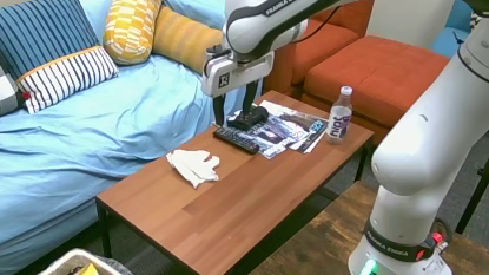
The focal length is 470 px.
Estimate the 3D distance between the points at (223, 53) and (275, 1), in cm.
22.2
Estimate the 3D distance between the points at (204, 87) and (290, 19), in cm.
28.3
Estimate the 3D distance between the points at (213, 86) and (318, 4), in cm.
31.5
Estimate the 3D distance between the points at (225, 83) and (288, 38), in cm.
18.5
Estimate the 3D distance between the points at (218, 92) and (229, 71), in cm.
5.1
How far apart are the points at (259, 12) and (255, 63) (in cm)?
25.6
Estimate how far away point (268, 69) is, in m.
1.106
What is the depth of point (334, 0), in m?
0.743
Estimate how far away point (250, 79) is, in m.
1.081
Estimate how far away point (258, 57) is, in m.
0.866
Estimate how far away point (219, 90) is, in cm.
102.6
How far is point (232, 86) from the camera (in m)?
1.050
